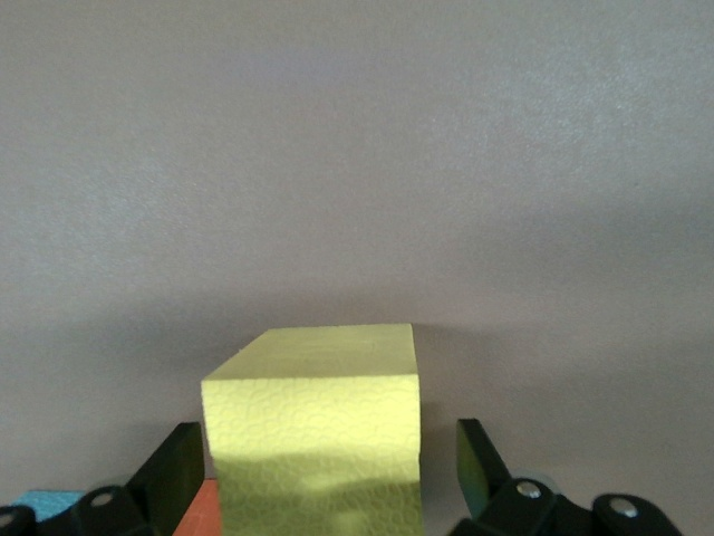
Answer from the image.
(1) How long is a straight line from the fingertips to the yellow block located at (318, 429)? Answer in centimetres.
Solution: The straight-line distance between the gripper tips and the yellow block located at (318, 429) is 5.2 cm.
